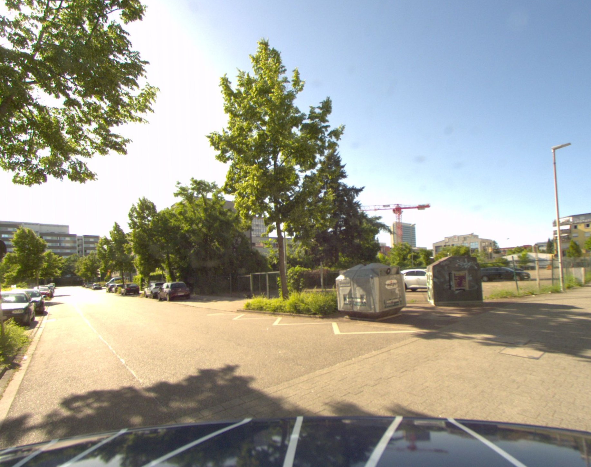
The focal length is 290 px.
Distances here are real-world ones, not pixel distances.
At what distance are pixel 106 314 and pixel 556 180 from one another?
23.5 m

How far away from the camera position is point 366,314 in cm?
786

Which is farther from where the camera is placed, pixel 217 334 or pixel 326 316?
pixel 326 316

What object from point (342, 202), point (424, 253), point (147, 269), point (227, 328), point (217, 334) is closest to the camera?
point (217, 334)

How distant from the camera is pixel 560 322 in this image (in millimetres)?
7143

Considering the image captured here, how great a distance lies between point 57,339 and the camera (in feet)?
29.9

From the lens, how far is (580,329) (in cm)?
641

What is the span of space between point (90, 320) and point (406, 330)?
1398 cm

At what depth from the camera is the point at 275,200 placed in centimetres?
1189

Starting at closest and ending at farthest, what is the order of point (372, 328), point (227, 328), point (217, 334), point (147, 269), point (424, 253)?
point (372, 328) < point (217, 334) < point (227, 328) < point (147, 269) < point (424, 253)

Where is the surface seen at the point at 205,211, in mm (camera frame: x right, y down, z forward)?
(-8993, -2102, 30081)

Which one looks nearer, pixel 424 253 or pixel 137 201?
pixel 137 201

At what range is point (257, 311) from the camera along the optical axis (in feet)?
41.1

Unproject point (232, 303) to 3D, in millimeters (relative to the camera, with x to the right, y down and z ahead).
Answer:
(-3988, 4413, 18198)

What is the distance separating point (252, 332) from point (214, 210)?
942 inches

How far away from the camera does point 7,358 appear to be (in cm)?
622

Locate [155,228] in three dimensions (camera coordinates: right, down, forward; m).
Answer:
(-14.03, -0.42, 29.95)

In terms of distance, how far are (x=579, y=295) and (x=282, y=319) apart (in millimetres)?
12822

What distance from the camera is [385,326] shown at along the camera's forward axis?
308 inches

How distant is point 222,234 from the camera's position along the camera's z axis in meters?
29.3

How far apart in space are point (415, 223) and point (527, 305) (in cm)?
4778

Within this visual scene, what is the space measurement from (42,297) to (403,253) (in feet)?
209
